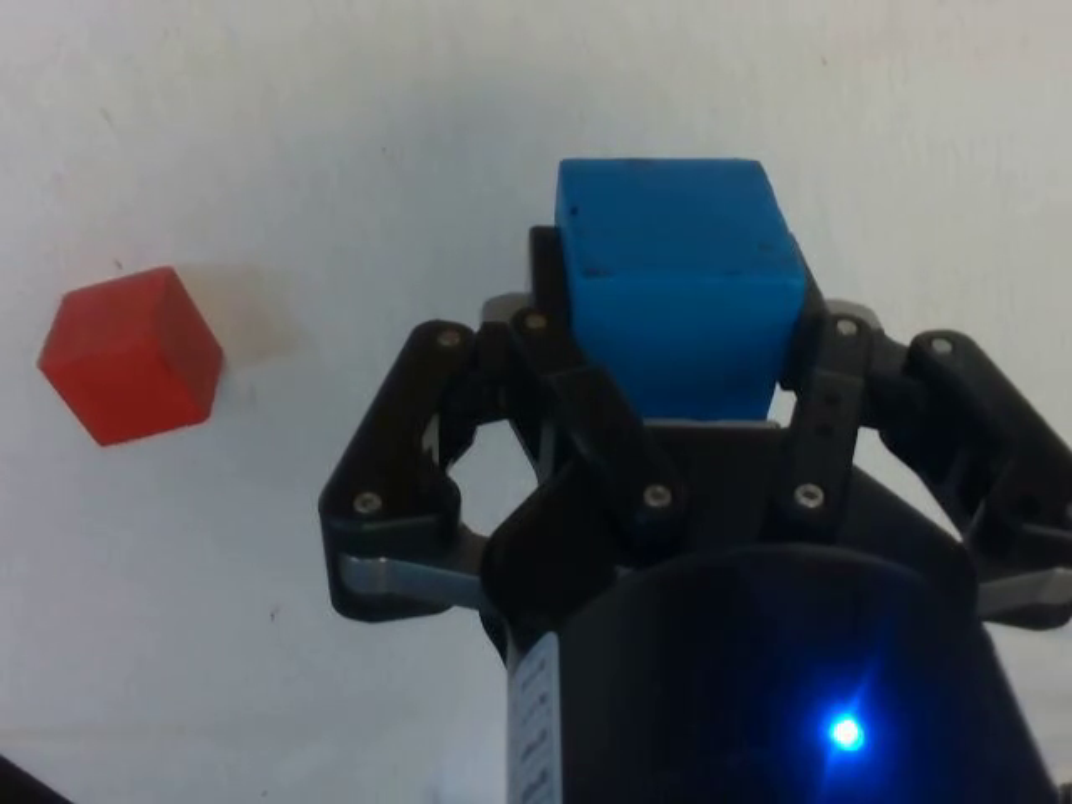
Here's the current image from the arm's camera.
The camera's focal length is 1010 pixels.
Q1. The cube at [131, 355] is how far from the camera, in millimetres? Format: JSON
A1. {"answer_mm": 406}

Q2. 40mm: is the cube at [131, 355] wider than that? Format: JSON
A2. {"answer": true}

